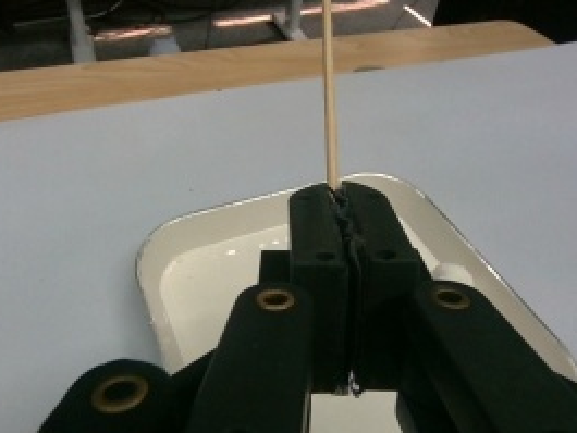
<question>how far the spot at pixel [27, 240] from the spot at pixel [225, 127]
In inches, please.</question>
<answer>5.3 in</answer>
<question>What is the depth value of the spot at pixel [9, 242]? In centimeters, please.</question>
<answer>22.3 cm</answer>
